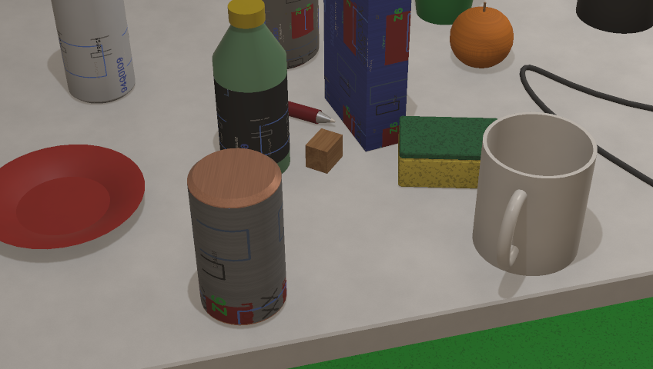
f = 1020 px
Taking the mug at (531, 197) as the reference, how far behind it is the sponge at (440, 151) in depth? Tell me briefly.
11.5cm behind.
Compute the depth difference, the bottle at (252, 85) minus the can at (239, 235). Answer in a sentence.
I'd say 13.4cm.
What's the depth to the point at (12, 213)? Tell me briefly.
Looks like 85.9cm.
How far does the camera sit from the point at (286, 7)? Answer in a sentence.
I'd estimate 99.5cm.
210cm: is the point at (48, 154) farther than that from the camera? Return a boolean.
false
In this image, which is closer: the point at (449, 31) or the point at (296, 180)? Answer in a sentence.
The point at (296, 180) sits closer.
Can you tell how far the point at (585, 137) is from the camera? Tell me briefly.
About 78.7cm.
